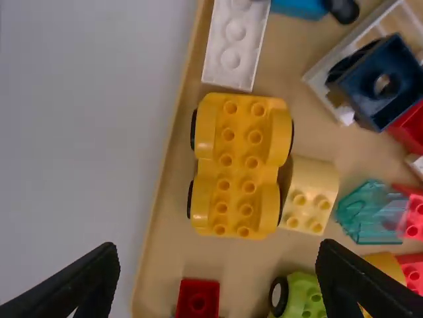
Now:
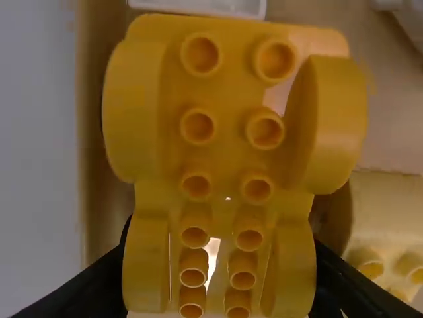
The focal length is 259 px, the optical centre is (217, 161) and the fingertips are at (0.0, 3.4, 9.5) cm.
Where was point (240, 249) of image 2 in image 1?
[244, 192]
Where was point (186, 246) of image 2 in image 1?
[220, 191]
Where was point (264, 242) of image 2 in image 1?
[256, 189]
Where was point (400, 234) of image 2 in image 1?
[312, 185]
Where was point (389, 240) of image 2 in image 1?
[307, 188]
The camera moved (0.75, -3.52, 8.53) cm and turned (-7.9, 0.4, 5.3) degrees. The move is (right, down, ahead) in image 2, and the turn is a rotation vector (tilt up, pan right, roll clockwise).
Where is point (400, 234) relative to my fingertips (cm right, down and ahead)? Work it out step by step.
Same point in image 1: (312, 185)
Lens distortion: small
With the camera's turn undone = (312, 185) rotated by (7.9, -0.4, -5.3) degrees = (310, 140)
Parallax in y = 140 - 234 = -94 px
Pixels from centre = 140 - 161 = -21 px
Depth = (focal length · move down - pixels from centre · move ahead) / parallax = (259 · (-3.52) - (-21) · 8.53) / (-94) = (-911.68 - (-179.13)) / (-94) = -732.55 / (-94) = 7.8 cm
Right of the camera = (x - centre x) · depth / focal length = (400 - 217) · 7.8 / 259 = 5.5 cm
Down from the camera = (y - centre y) · depth / focal length = (234 - 161) · 7.8 / 259 = 2.2 cm
Offset = (right, down, depth) - fingertips = (5.5, 2.2, 7.8) - (0.0, 3.4, 9.5) = (5.5, -1.2, -1.7) cm
Between the fingers? no
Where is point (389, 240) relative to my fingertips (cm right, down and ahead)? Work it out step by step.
Same point in image 1: (307, 188)
Lens distortion: small
With the camera's turn undone = (307, 188) rotated by (7.9, -0.4, -5.3) degrees = (305, 144)
Parallax in y = 144 - 240 = -96 px
Pixels from centre = 144 - 161 = -17 px
Depth = (focal length · move down - pixels from centre · move ahead) / parallax = (259 · (-3.52) - (-17) · 8.53) / (-96) = (-911.68 - (-145.01)) / (-96) = -766.67 / (-96) = 8.0 cm
Right of the camera = (x - centre x) · depth / focal length = (389 - 217) · 8.0 / 259 = 5.3 cm
Down from the camera = (y - centre y) · depth / focal length = (240 - 161) · 8.0 / 259 = 2.4 cm
Offset = (right, down, depth) - fingertips = (5.3, 2.4, 8.0) - (0.0, 3.4, 9.5) = (5.3, -1.0, -1.5) cm
Between the fingers? no
